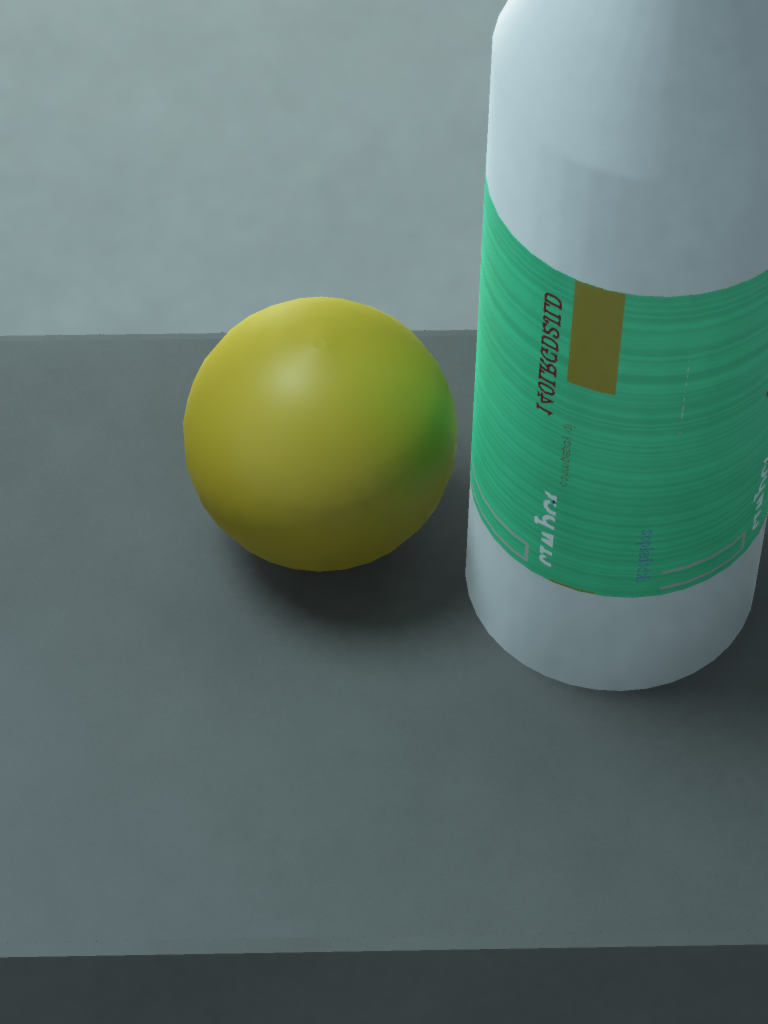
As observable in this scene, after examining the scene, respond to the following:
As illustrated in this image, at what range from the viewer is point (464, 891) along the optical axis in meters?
0.779

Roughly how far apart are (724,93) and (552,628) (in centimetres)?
18.4

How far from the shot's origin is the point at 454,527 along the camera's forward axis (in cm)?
84.9

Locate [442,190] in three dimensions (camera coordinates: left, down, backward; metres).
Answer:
(-0.030, -0.166, -1.652)

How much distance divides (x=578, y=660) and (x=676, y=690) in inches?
1.10

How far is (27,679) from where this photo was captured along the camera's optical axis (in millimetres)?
817

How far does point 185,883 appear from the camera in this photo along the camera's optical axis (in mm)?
780

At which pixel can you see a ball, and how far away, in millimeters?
(320, 434), 787 millimeters

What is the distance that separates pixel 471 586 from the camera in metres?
0.829

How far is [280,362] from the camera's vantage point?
0.793 m

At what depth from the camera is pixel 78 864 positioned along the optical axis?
0.783m

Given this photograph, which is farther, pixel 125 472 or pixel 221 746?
pixel 125 472

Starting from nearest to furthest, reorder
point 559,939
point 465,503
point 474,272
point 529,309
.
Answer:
point 529,309
point 559,939
point 465,503
point 474,272

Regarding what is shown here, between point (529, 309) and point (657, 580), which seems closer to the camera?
point (529, 309)

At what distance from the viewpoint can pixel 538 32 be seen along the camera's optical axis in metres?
0.674

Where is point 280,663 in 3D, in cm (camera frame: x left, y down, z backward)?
(2.7, 3.9, -82.1)

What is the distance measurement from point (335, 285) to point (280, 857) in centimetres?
93.2

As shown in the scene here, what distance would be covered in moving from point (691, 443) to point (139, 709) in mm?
165
